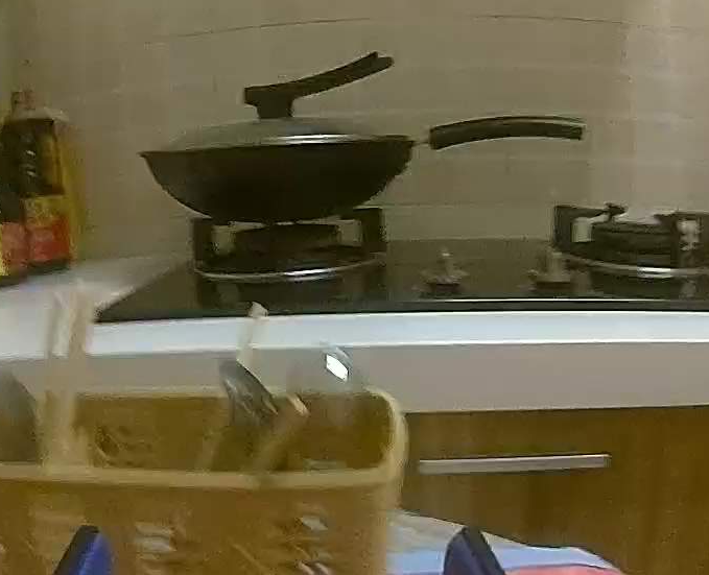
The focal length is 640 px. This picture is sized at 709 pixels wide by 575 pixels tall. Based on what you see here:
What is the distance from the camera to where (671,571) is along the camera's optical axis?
48.3 centimetres

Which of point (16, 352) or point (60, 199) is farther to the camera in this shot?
point (60, 199)

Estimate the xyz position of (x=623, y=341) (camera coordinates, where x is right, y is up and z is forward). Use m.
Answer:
(0.192, -0.033, 0.427)

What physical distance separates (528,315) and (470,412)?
10.0cm

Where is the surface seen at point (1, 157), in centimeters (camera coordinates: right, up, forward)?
(-50.2, 20.7, 82.1)

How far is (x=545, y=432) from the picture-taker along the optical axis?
17.85 inches

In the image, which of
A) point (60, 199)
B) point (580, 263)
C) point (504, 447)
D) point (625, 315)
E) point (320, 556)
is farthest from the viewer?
point (60, 199)

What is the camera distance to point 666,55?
3.103 ft

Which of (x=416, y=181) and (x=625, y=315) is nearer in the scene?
(x=625, y=315)

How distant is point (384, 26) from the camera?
963 millimetres

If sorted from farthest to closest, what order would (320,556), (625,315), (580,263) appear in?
1. (580,263)
2. (625,315)
3. (320,556)

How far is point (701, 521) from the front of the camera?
18.59 inches

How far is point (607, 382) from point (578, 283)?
0.170 meters

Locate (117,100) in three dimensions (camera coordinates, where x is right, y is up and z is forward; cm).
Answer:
(-38.6, 32.5, 99.7)

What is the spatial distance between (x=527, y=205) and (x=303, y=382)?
0.834 m

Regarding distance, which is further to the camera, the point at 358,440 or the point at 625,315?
the point at 625,315

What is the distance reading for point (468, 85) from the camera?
0.976 meters

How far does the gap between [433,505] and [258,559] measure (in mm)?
302

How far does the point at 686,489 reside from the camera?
466 mm

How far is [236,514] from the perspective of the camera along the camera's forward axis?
0.187m

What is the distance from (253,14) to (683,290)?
29.92 inches

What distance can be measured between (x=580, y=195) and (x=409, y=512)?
0.703m

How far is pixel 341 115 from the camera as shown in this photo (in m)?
0.994
